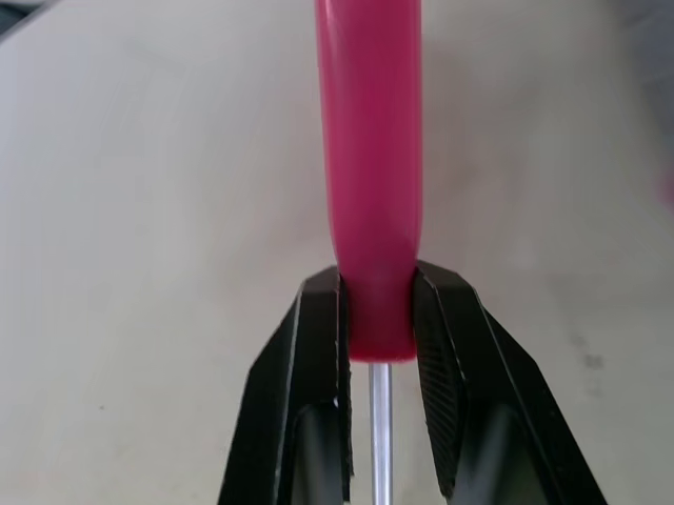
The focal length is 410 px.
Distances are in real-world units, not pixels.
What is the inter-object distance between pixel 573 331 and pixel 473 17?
0.272ft

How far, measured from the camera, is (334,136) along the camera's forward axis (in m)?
0.08

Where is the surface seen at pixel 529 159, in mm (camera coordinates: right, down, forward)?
(46, -23, 100)

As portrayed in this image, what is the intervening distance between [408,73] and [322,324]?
49 millimetres

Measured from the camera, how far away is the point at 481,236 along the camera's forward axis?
0.10 metres

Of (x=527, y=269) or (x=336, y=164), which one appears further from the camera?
(x=527, y=269)

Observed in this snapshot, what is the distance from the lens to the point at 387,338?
9.0cm

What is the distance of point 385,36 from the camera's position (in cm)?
7.4

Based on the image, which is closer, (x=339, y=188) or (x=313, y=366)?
(x=313, y=366)

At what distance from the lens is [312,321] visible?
7.0 cm

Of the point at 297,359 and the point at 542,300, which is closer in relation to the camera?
the point at 297,359

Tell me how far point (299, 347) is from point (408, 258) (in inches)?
1.28

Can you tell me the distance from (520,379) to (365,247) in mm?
38

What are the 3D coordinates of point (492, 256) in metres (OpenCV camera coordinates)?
(0.038, 0.001, 0.102)

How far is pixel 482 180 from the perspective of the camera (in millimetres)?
99

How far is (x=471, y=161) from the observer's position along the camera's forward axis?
9.8 centimetres

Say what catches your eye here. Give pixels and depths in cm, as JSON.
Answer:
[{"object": "pink screwdriver handle", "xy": [369, 158], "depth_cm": 7.9}]

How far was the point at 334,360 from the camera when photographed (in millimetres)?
63
